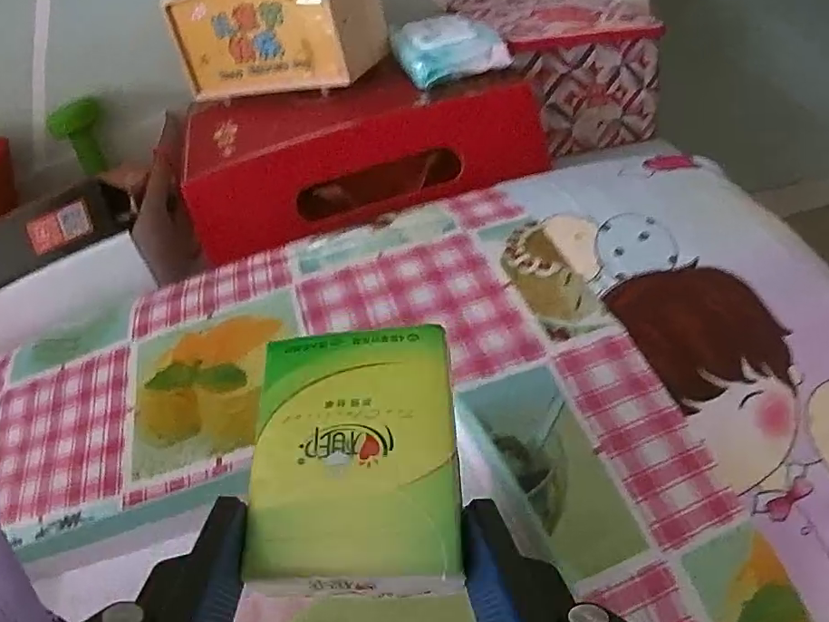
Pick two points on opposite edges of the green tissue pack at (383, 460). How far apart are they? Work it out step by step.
True size: about 4.5 cm
Edges: (253, 464), (457, 459)
Size in the image = sqrt((457 - 253)^2 + (464 - 459)^2) = 204 px
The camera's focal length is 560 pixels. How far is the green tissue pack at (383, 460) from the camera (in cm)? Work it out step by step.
Distance = focal length * true size / size in the image = 560 * 4.5 / 204 = 12.4 cm
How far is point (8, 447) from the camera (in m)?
0.342
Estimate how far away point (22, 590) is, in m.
0.157
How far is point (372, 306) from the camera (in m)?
0.345
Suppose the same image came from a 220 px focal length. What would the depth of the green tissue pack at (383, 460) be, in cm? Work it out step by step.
Distance = focal length * true size / size in the image = 220 * 4.5 / 204 = 4.9 cm
